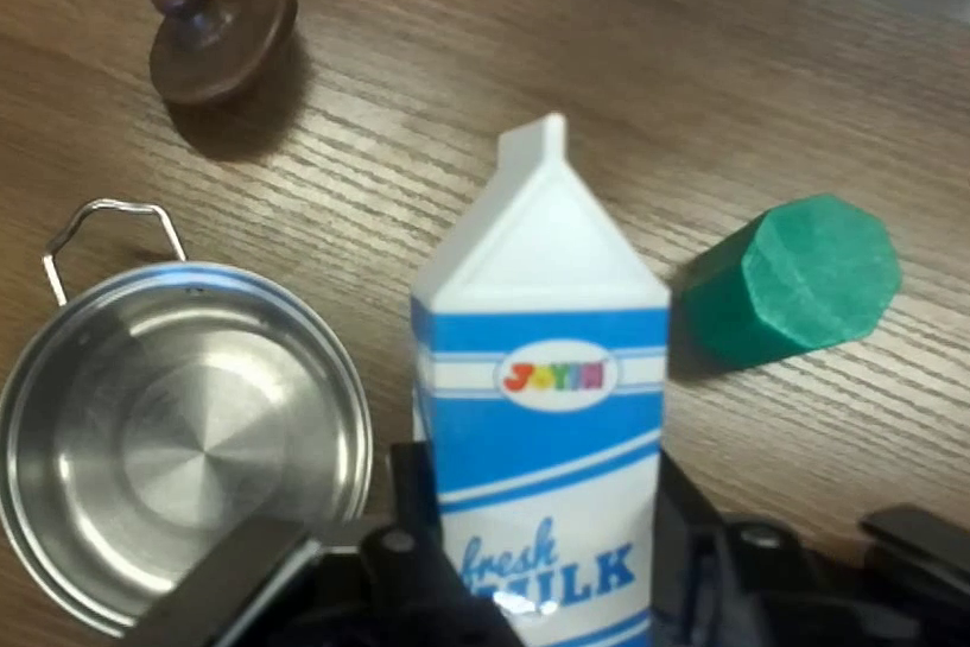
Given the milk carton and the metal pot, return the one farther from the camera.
metal pot
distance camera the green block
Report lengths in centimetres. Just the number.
22.0
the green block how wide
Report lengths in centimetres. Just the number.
3.7
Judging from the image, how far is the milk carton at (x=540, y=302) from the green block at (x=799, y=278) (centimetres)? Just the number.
10.9
